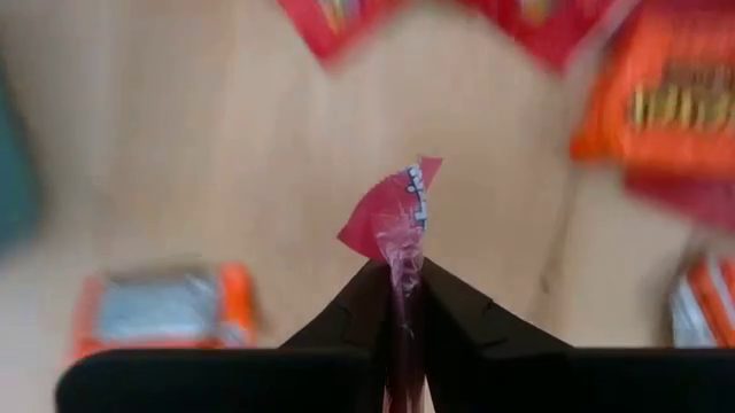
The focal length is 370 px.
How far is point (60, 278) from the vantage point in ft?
0.577

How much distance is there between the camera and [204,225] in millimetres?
162

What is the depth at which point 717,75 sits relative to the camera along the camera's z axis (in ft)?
0.371

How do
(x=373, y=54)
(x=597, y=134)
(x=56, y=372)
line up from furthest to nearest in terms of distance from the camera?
1. (x=56, y=372)
2. (x=373, y=54)
3. (x=597, y=134)

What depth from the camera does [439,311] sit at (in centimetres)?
7.6

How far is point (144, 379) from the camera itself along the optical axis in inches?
1.35

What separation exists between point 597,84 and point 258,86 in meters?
0.126

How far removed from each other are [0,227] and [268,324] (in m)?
0.112

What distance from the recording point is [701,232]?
13.4cm

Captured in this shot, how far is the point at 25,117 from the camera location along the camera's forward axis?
0.545 ft

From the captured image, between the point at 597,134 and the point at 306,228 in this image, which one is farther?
the point at 306,228

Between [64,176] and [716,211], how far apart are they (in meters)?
0.265

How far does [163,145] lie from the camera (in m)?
0.159

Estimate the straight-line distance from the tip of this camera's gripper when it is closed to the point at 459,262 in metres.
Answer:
0.046

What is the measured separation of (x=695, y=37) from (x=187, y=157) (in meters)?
0.186

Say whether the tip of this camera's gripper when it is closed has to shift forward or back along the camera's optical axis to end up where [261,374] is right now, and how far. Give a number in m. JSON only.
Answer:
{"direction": "back", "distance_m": 0.075}

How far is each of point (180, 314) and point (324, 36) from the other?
0.410 feet

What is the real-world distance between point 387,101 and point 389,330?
9.2 centimetres

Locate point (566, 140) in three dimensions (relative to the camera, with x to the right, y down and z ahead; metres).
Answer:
(0.072, -0.026, 0.137)

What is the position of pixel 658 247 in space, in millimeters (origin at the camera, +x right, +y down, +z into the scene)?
(107, 14, 137)

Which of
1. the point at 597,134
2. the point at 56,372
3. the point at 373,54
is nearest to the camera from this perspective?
the point at 597,134

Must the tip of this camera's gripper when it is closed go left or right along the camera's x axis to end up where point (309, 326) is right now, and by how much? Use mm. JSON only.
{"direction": "left", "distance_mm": 21}

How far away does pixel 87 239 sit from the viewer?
171 mm

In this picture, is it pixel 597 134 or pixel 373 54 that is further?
pixel 373 54

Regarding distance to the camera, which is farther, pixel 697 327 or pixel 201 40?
pixel 201 40

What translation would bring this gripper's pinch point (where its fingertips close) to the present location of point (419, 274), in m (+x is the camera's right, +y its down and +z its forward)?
(0.002, -0.003, -0.018)

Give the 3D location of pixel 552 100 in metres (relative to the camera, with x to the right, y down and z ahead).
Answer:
(0.067, -0.040, 0.136)
